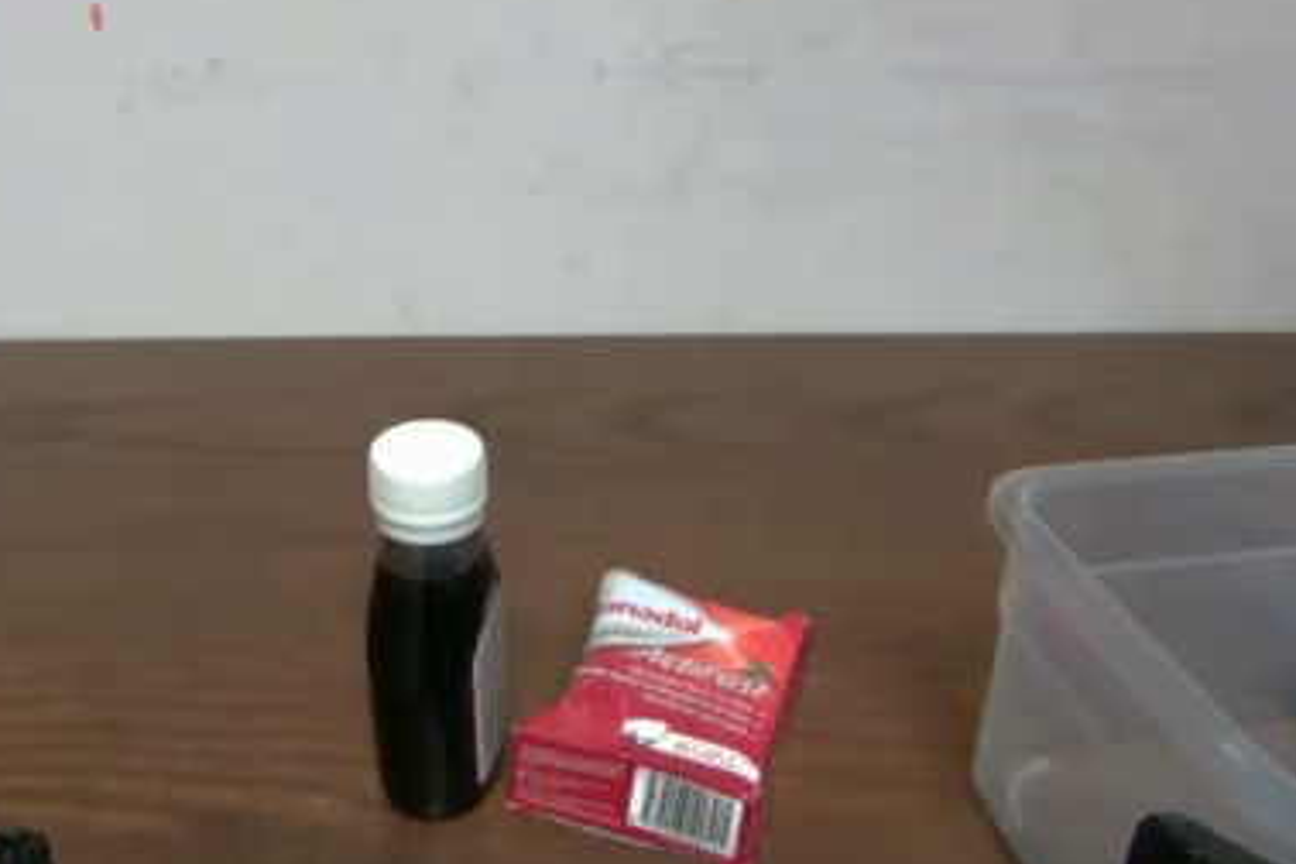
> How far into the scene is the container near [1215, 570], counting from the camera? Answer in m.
The depth is 0.312 m.
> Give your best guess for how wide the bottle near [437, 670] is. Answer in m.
0.036 m wide.
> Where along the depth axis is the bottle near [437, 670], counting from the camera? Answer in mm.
I'd say 293 mm.
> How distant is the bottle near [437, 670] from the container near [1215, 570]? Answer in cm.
Just about 21.9 cm.
